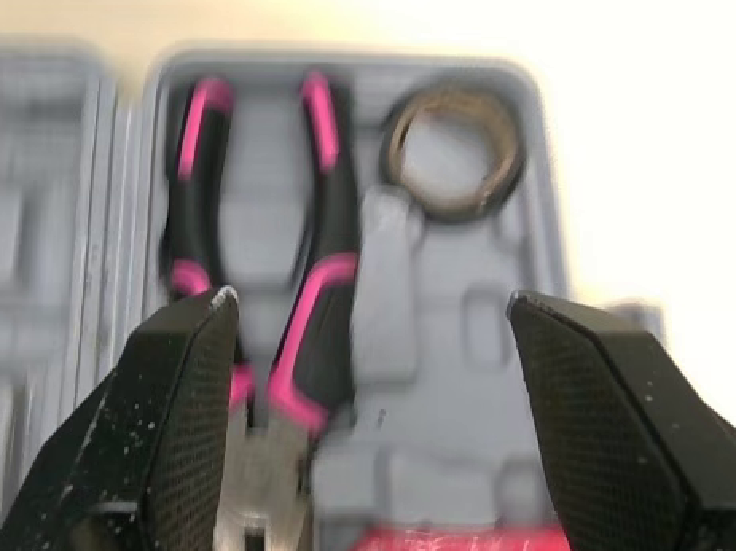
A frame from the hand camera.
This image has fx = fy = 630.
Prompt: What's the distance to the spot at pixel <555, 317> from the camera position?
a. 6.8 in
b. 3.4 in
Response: b.

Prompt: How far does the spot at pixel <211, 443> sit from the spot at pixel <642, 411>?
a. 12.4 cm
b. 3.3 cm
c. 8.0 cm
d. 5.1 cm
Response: d.

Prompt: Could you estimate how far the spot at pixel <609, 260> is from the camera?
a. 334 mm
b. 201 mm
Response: b.

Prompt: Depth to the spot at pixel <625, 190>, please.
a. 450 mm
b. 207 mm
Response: b.

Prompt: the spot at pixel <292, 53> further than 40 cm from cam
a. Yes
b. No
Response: b.

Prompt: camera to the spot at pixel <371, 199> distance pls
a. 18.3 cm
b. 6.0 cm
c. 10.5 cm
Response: a.

